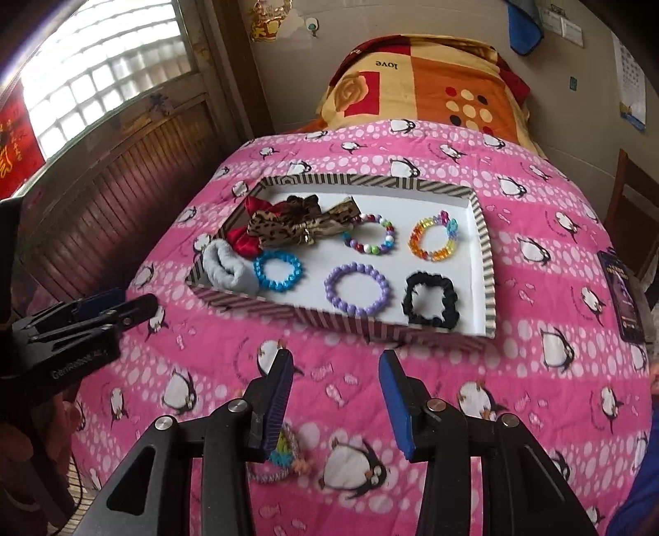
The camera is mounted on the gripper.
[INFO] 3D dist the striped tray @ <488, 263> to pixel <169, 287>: 40 centimetres
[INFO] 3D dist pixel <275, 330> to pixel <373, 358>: 10 centimetres
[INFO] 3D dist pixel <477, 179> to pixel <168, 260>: 52 centimetres
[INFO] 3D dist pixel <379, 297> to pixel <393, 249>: 7 centimetres
